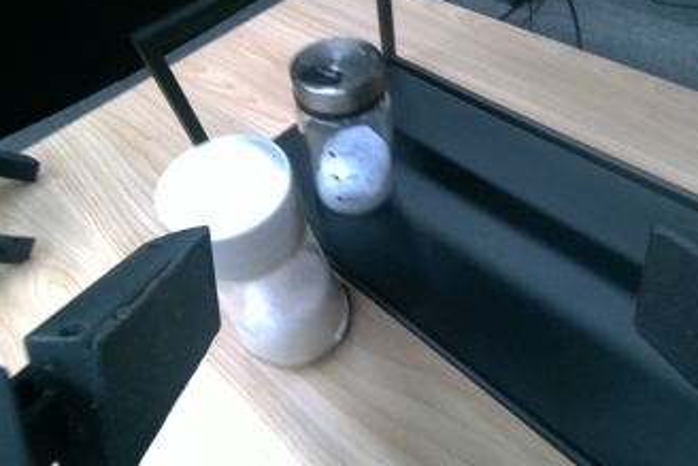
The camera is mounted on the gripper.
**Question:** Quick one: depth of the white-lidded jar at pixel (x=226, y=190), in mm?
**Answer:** Approximately 179 mm

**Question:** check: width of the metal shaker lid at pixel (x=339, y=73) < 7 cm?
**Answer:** Yes

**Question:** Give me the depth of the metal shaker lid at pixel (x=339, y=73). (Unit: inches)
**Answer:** Approximately 9.9 in

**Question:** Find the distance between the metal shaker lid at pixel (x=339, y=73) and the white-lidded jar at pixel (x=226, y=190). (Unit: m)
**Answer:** Approximately 0.105 m

